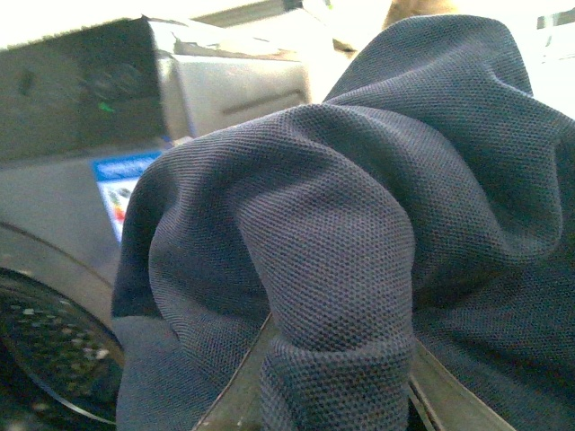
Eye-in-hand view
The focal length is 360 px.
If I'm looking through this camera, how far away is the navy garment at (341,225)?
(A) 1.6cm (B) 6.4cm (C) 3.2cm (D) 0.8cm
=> (B)
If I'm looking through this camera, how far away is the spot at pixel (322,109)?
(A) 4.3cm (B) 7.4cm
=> (B)
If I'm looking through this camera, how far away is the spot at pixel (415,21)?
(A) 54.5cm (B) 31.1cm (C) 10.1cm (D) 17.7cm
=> (C)
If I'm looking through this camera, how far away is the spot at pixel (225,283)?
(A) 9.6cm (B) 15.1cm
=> (A)
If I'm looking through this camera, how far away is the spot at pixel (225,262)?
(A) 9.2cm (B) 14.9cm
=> (A)
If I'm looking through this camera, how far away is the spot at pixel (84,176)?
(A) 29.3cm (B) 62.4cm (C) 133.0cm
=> (A)
